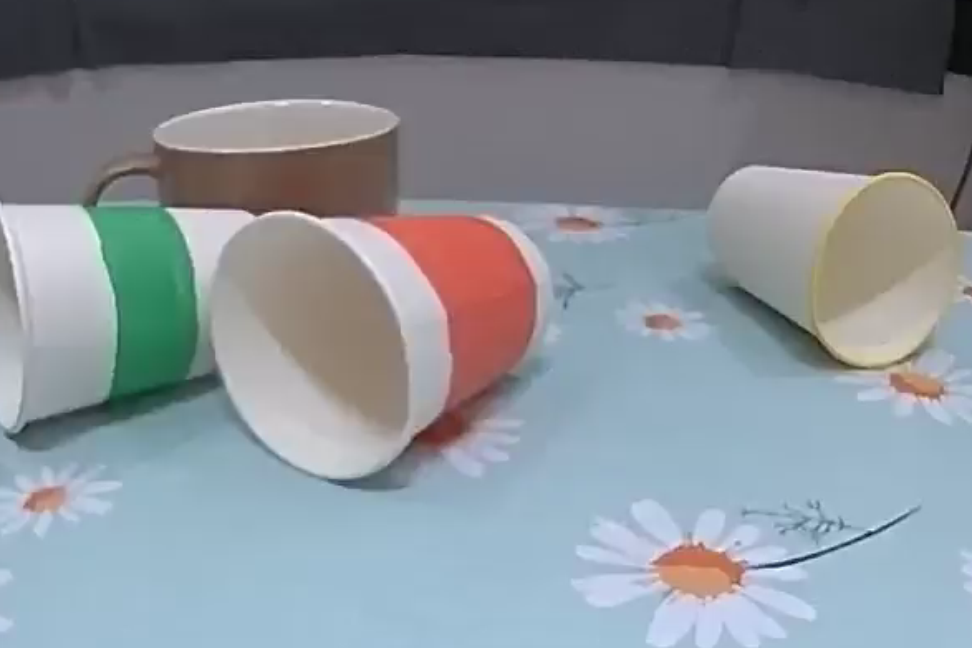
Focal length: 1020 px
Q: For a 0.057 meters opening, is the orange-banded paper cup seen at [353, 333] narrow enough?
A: No
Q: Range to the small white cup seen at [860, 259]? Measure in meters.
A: About 0.350 meters
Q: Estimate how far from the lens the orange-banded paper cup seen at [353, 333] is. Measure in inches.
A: About 11.1 inches
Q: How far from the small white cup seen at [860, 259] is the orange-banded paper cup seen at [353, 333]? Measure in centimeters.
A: About 19.8 centimeters
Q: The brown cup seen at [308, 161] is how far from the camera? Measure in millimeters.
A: About 359 millimeters
